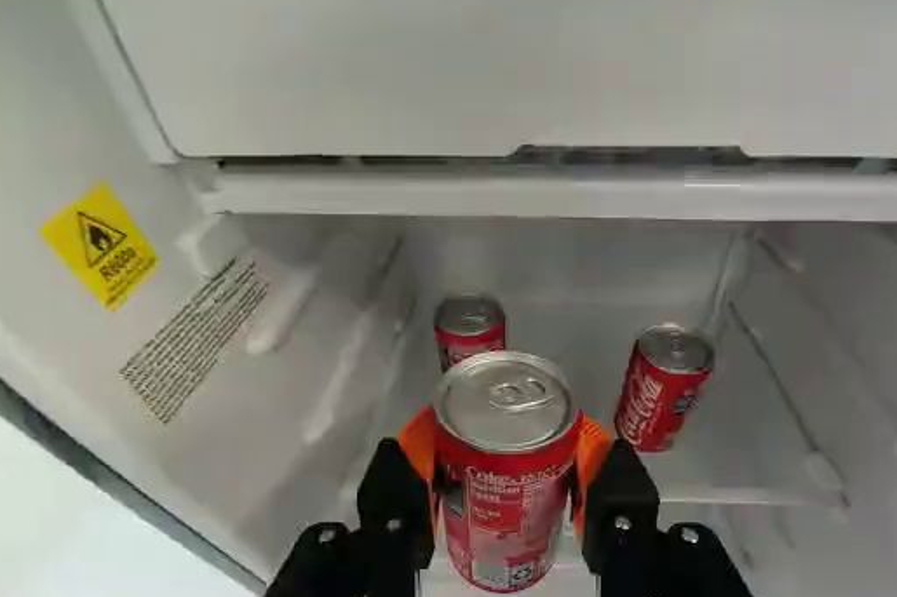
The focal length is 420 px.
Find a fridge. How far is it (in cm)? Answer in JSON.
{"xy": [762, 138], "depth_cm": 14.4}
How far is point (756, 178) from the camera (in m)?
0.164
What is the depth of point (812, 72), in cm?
12.8
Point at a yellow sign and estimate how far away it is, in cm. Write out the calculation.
Position in the image: (93, 234)
Endpoints: (73, 271), (133, 223)
Apparent span = √((133 - 73)² + (271 - 223)²) = 77 px
Real span ≈ 2.6 cm
Depth = focal length · real span / apparent span = 420 · 2.6 / 77 = 14.2 cm
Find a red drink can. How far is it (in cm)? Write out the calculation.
Position in the image: (467, 321)
Endpoints: (435, 334), (504, 325)
Apparent span = √((504 - 435)² + (334 - 325)²) = 70 px
Real span ≈ 5.5 cm
Depth = focal length · real span / apparent span = 420 · 5.5 / 70 = 33.0 cm
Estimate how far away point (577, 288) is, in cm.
50.9
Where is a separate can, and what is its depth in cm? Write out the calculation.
Position in the image: (669, 369)
Endpoints: (628, 370), (692, 405)
Apparent span = √((692 - 628)² + (405 - 370)²) = 73 px
Real span ≈ 5.2 cm
Depth = focal length · real span / apparent span = 420 · 5.2 / 73 = 29.9 cm
